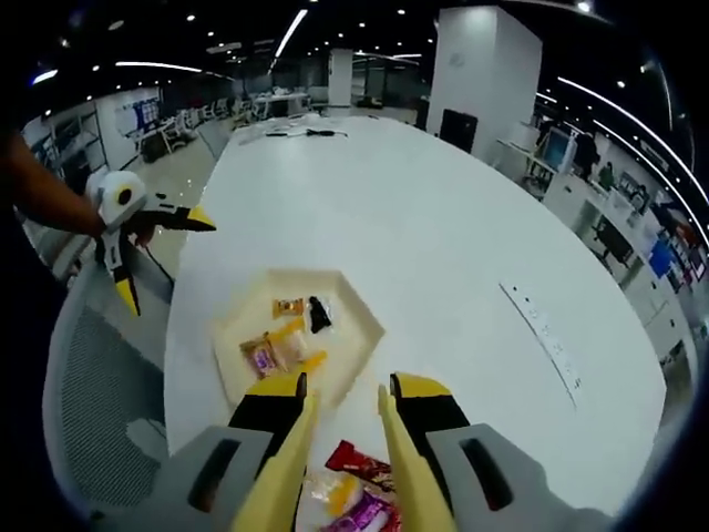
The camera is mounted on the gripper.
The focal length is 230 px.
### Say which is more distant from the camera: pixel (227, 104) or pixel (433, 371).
pixel (227, 104)

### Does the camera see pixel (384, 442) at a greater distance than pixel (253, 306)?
no

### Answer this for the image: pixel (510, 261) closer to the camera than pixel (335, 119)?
yes

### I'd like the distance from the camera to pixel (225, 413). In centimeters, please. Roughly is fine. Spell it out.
twenty-one centimetres

